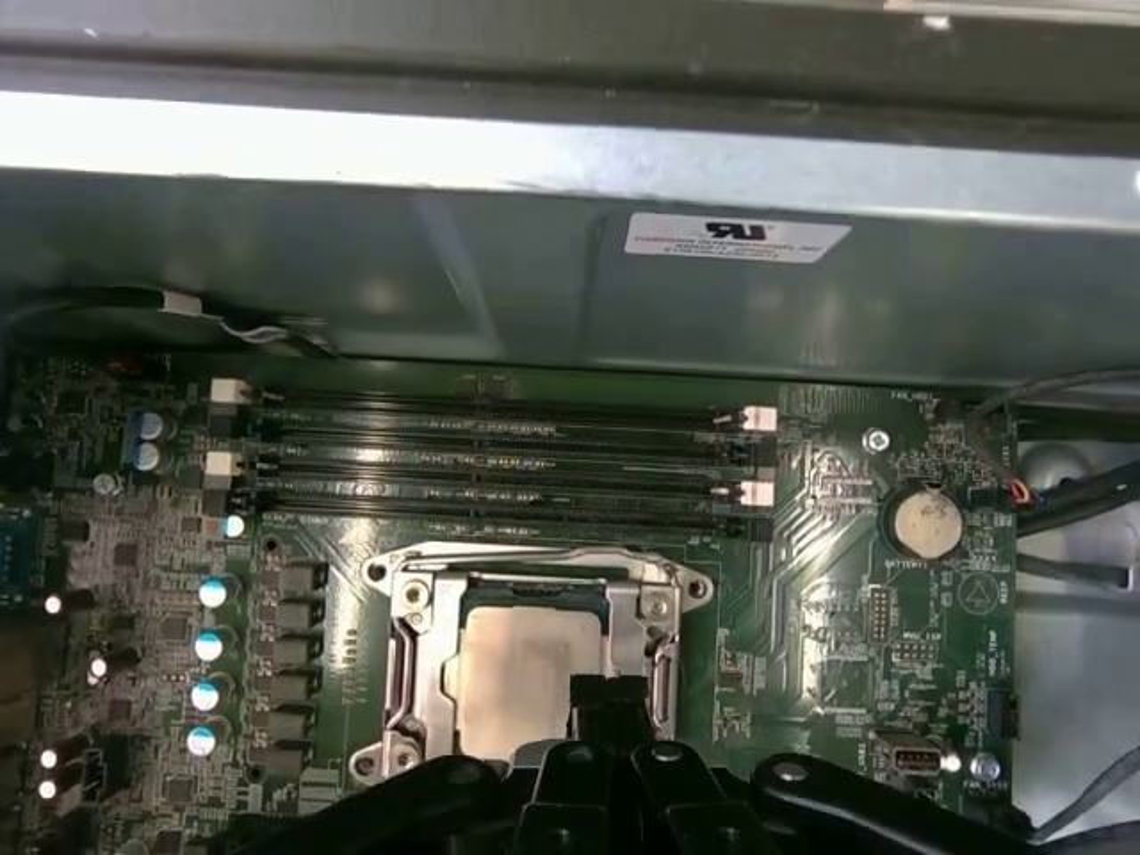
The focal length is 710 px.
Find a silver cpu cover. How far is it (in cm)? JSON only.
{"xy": [492, 631], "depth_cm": 19.9}
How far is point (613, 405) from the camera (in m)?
0.209
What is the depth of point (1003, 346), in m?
0.158
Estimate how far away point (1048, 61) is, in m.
0.063
